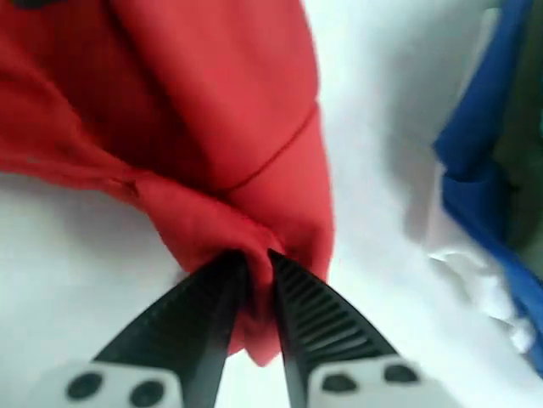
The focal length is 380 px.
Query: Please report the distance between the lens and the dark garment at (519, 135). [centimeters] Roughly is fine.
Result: Close to 13 centimeters.
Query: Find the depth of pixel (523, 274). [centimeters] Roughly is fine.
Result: About 13 centimeters from the camera.
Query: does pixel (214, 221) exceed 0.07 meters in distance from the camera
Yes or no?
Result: yes
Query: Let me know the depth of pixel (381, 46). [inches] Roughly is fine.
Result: Depth: 7 inches.
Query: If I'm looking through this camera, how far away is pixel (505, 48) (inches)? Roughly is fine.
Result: Estimated at 6 inches.
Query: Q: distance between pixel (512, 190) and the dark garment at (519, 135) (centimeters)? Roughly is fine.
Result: Straight line: 2 centimeters.
